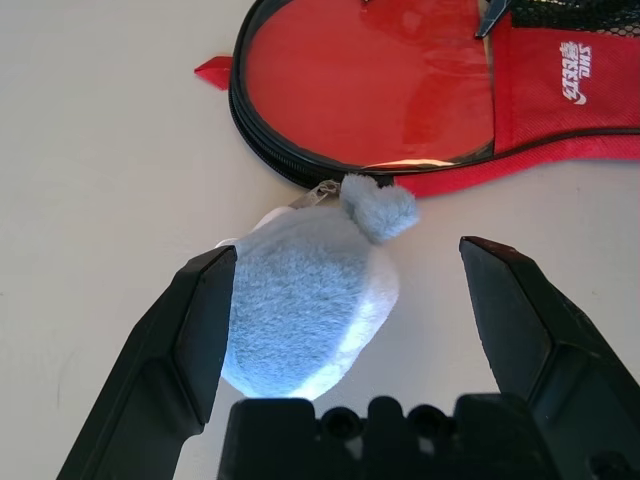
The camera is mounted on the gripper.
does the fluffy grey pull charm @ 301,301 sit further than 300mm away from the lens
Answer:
no
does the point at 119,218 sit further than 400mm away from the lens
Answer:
no
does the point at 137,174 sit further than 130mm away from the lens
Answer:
yes
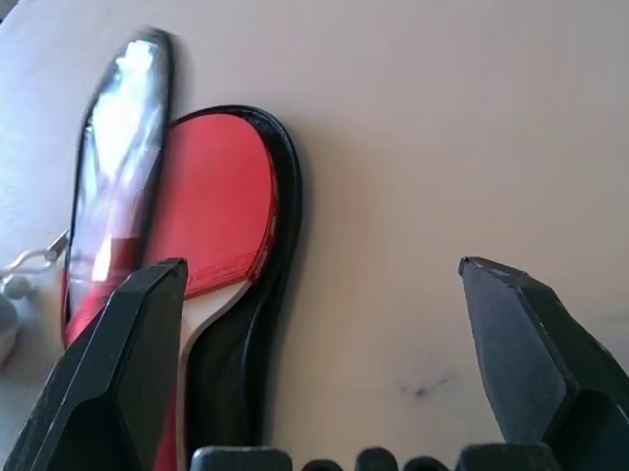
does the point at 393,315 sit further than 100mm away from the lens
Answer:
yes
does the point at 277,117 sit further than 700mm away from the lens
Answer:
no
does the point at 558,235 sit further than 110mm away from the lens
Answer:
yes
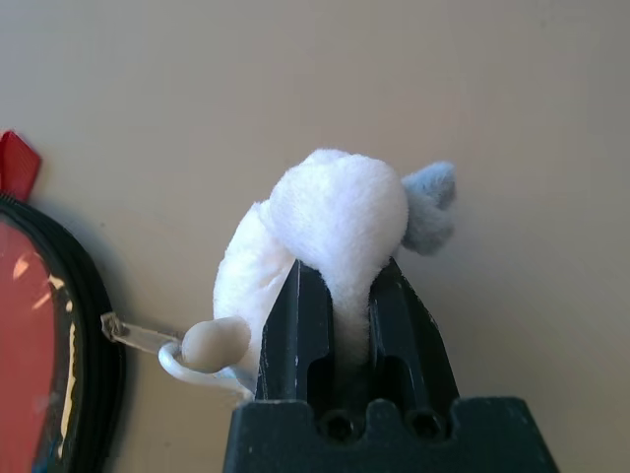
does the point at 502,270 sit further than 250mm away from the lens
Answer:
no
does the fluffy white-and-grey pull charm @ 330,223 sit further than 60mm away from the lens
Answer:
yes
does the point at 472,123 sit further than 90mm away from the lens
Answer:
yes
